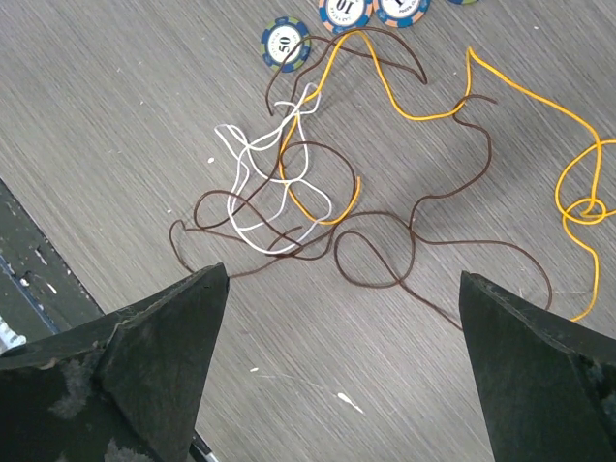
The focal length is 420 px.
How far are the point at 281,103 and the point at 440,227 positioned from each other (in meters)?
0.147

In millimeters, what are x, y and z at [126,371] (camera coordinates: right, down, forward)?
(-37, 28, 88)

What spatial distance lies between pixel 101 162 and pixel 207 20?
16.0 centimetres

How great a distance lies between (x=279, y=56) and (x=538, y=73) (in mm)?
187

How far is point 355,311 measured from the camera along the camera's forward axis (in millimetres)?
339

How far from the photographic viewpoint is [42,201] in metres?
0.428

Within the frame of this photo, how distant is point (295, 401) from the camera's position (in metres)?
0.371

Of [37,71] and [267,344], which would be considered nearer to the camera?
[267,344]

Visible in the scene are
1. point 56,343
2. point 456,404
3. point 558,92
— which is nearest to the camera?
point 56,343

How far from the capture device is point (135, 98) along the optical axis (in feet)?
1.230

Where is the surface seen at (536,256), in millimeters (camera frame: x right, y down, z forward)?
(164, 18, 285)

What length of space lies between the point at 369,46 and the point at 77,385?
0.944 ft

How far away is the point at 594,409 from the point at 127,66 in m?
0.405

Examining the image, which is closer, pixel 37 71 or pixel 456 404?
pixel 456 404

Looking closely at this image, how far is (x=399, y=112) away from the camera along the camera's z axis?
0.302 meters

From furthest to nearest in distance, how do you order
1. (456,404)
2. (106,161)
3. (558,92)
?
1. (106,161)
2. (456,404)
3. (558,92)

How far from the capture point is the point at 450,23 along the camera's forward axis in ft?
0.921

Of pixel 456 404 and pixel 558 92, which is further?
pixel 456 404

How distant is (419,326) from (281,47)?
240 millimetres

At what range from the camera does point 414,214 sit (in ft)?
1.018

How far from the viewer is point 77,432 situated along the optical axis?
0.241 feet

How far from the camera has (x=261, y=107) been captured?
33.7cm

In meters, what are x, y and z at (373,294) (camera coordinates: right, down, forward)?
(0.053, 0.051, 0.331)
